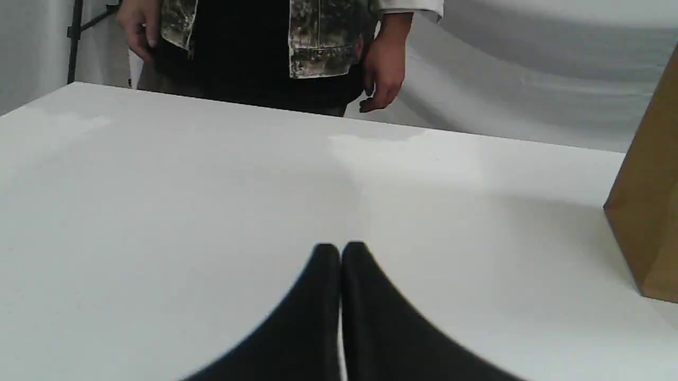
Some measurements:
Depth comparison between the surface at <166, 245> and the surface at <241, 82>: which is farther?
Looks like the surface at <241, 82>.
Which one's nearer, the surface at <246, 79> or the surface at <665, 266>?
The surface at <665, 266>.
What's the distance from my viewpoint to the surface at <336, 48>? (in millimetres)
It's about 750 millimetres away.
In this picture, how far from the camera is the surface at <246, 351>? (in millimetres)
It's about 71 millimetres away.
